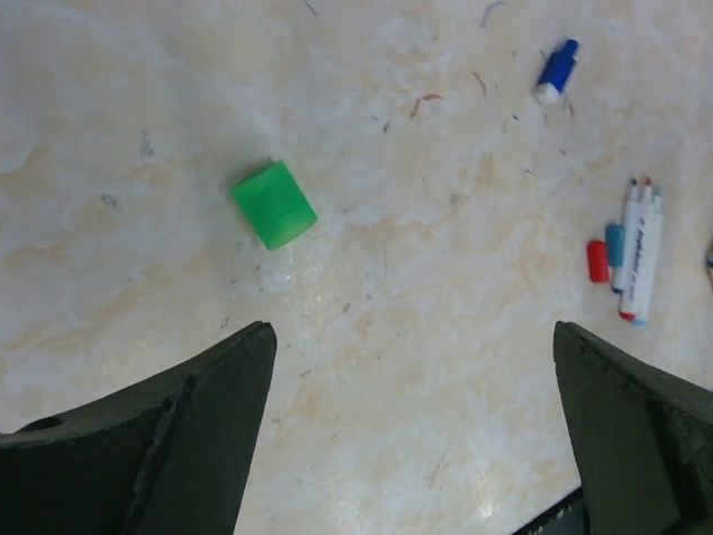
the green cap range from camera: 20.2 centimeters
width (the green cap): 2.5 centimeters
